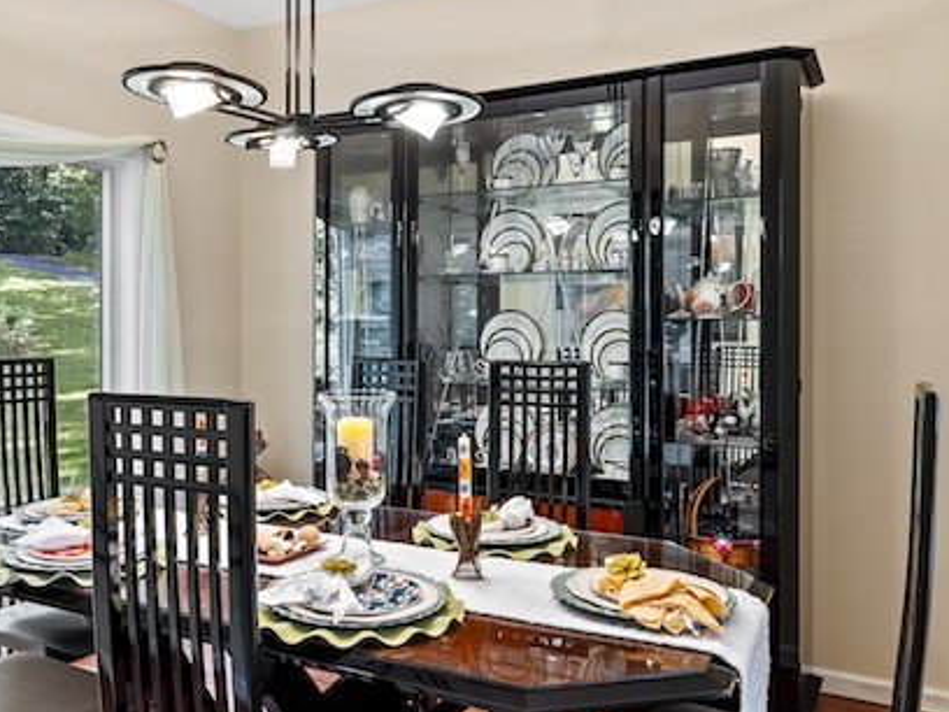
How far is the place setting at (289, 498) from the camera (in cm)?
249.9
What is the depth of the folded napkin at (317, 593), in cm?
166.2
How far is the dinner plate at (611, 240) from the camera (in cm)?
318.8
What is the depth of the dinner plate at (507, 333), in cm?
339.6
